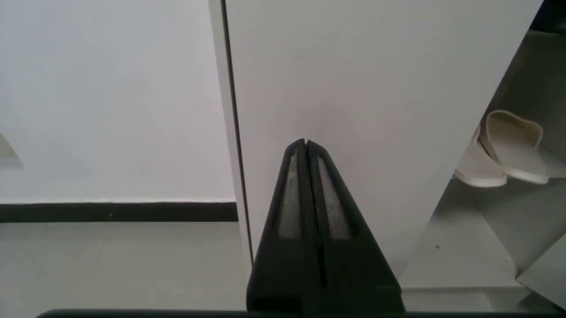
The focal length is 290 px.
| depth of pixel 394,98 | 281 millimeters |
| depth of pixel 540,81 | 521 millimeters |
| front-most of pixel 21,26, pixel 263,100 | pixel 263,100 |
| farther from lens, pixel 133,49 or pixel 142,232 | pixel 142,232 |
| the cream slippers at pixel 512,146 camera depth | 472 millimeters |
